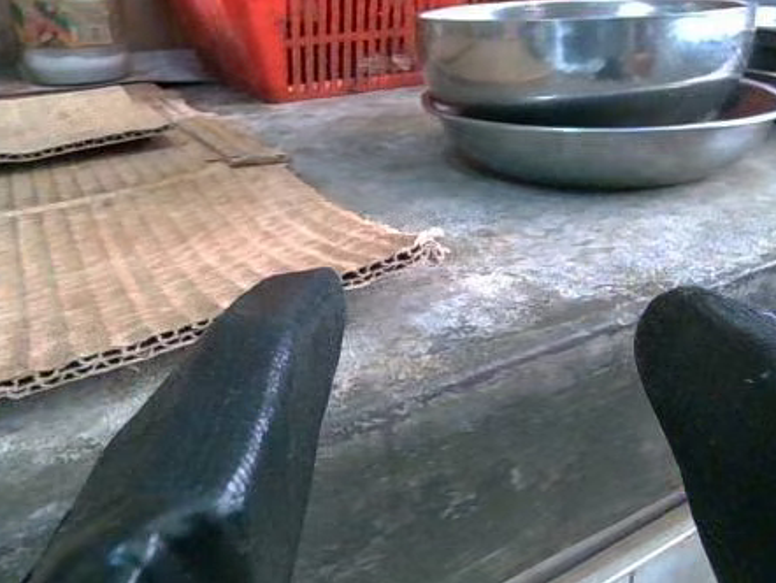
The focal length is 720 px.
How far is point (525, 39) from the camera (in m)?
0.264
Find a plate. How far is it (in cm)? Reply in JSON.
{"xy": [606, 141], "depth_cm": 26.1}
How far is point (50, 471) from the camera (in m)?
0.137
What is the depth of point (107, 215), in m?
0.258
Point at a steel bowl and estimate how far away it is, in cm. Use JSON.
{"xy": [582, 57], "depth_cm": 26.3}
